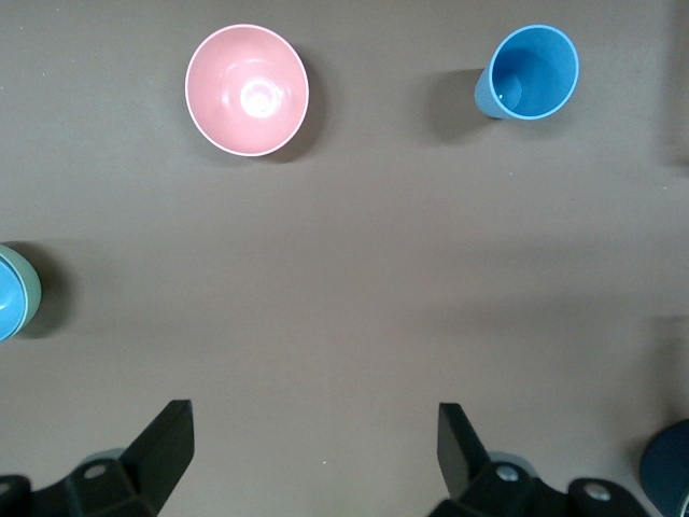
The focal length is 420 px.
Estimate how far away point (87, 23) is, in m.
0.497
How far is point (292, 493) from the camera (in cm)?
61.9
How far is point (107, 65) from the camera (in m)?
0.506
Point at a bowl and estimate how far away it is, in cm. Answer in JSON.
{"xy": [248, 81], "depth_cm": 49.4}
